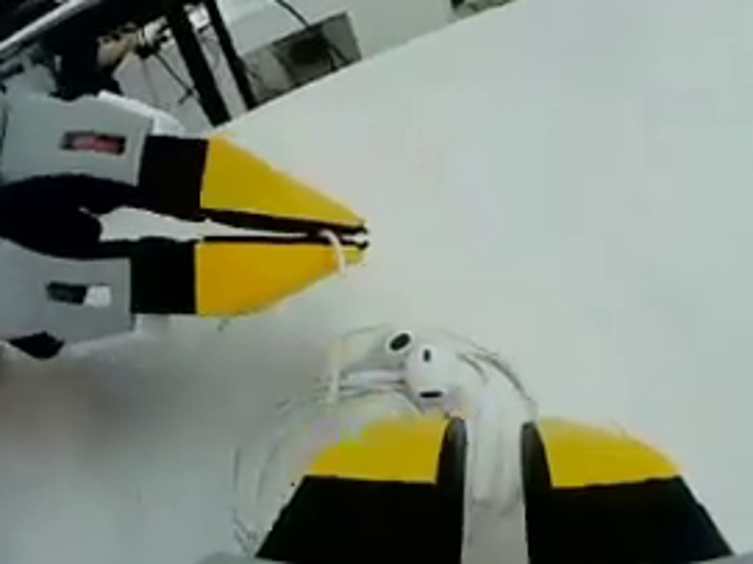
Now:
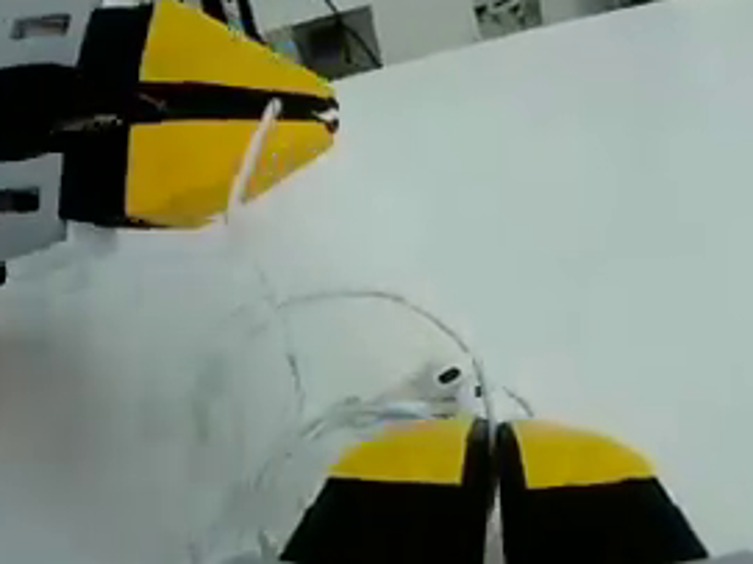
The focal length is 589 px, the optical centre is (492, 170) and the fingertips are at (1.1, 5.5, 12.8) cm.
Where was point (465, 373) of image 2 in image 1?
[416, 340]
